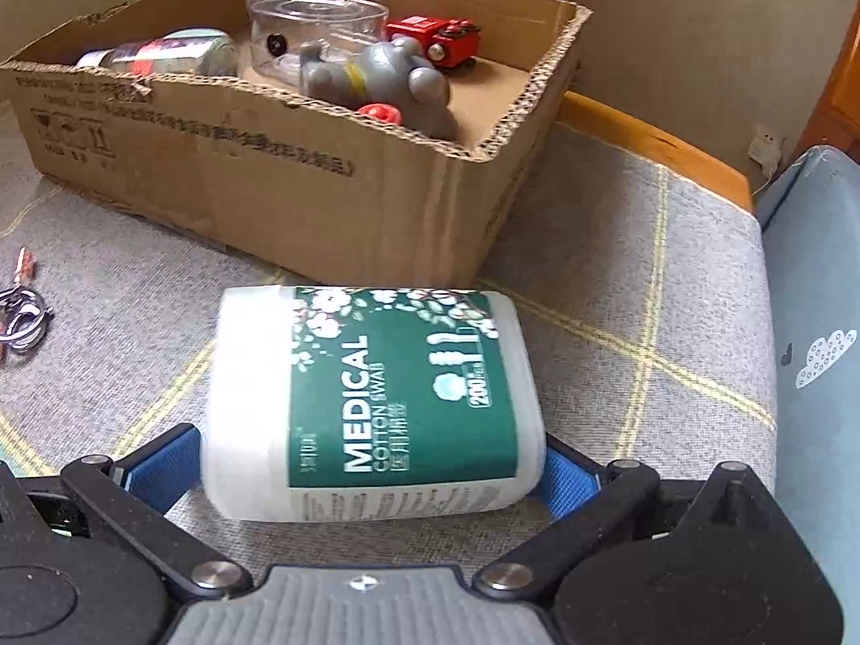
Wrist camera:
Width of the white cotton swab jar please. Report lengths in inches.
3.2in
Nearer to camera: the grey toy, or the white cotton swab jar?
the white cotton swab jar
What distance separates the red toy car at (x=451, y=42) from the white cotton swab jar at (x=352, y=403)? Report lengths in inches.
9.6in
Order the cardboard box and the red toy car by distance to the camera: which is closest?
the cardboard box
